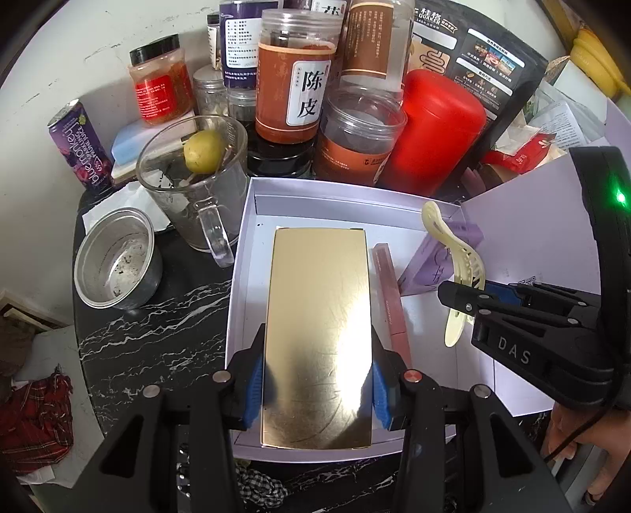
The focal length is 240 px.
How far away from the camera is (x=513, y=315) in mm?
94

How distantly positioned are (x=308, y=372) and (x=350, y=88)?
0.694 ft

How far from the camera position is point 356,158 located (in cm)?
21.5

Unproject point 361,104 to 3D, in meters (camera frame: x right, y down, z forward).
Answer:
(0.041, -0.143, 0.176)

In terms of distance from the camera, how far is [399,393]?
7.1cm

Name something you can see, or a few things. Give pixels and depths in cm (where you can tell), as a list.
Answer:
- flat gold box [319, 327]: 9.7 cm
- purple can [80, 150]
- open white box [247, 220]: 19.4 cm
- glass mug [193, 185]
- metal cup [118, 260]: 19.8 cm
- slim pink tube [389, 284]: 22.5 cm

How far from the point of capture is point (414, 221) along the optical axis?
0.832ft

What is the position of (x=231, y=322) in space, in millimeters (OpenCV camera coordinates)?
(-56, 38, 154)

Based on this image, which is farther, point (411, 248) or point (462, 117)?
point (411, 248)

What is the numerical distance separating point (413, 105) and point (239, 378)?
26.2 centimetres

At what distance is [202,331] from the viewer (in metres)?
0.197

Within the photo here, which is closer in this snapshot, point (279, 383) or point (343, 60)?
point (279, 383)

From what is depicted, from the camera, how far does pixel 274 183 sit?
0.204 meters

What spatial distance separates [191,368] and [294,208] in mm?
182

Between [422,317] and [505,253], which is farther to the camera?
[422,317]

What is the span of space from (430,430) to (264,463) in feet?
0.596

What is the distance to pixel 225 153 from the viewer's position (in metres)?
0.225

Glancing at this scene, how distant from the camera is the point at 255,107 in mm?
173
